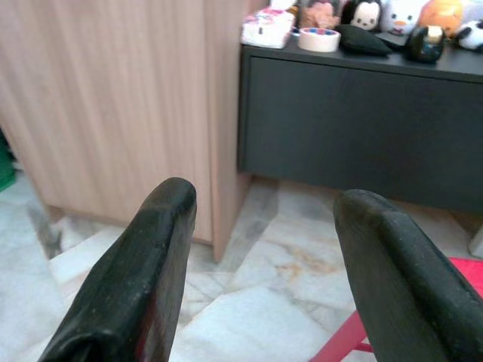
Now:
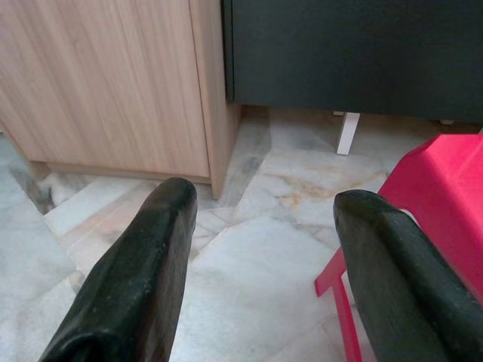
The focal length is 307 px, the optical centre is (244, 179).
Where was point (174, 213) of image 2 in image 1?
on the gripper
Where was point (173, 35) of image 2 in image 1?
[191, 117]
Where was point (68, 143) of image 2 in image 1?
[84, 194]
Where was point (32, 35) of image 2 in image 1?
[68, 104]
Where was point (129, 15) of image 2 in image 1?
[154, 97]
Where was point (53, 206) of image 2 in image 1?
[60, 251]
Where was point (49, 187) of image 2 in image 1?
[60, 231]
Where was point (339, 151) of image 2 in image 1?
hidden
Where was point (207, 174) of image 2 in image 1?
[210, 237]
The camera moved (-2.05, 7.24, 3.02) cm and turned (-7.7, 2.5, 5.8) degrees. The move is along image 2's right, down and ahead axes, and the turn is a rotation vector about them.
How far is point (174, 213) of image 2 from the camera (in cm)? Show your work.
Same point in image 1: it moves with the camera, so can't triangulate
Depth: about 7.7 cm
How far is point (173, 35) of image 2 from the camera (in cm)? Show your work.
Same point in image 1: (191, 117)
Lens distortion: small
Corrected for the turn = (191, 117) rotated by (7.7, -2.5, -5.8) degrees = (166, 79)
Parallax in y = 79 - 35 = 44 px
Pixels from centre = 79 - 179 = -100 px
Depth = (focal length * move down - pixels from centre * move ahead) / parallax = (307 * 7.24 - (-100) * 3.02) / 44 = (2222.68 - (-302)) / 44 = 2524.68 / 44 = 57.4 cm
